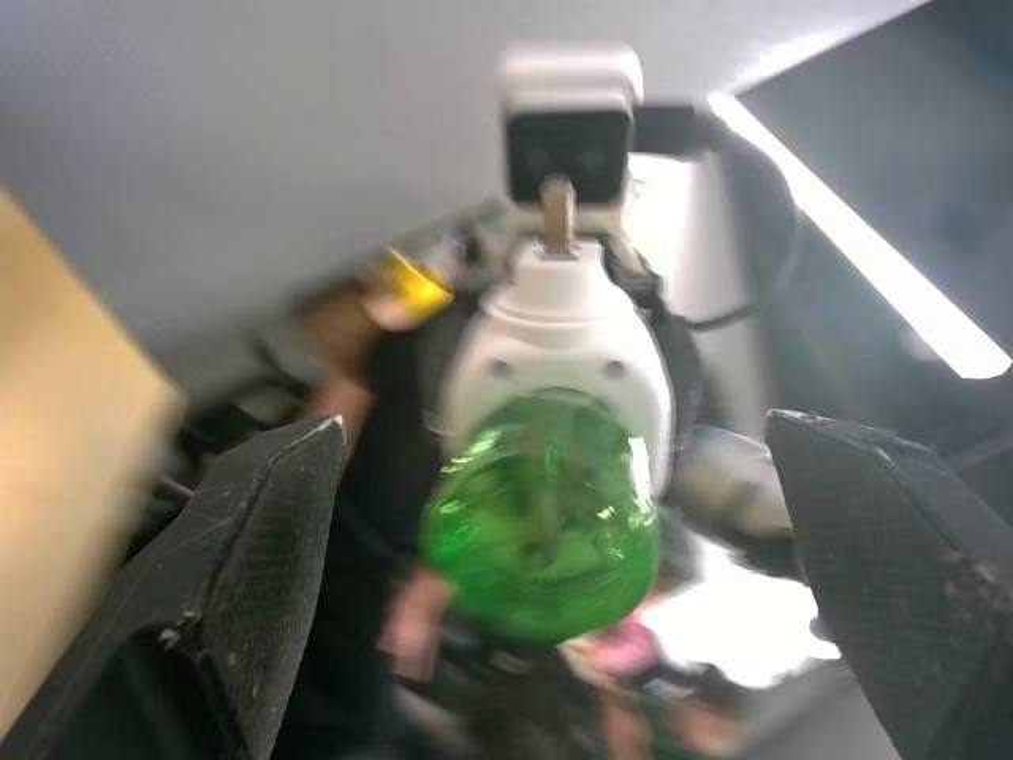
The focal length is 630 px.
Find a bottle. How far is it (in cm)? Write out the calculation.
Position in the image: (540, 521)
Endpoints: (470, 617), (629, 436)
Size in pixels = √((629 − 470)² + (617 − 436)²) = 241 px
Physical size ≈ 4.7 cm
Distance = focal length × physical size ÷ size in pixels = 630 × 4.7 ÷ 241 = 12.3 cm
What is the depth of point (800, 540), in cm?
9.7
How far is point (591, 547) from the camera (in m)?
0.12
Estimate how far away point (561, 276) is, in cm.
14.0
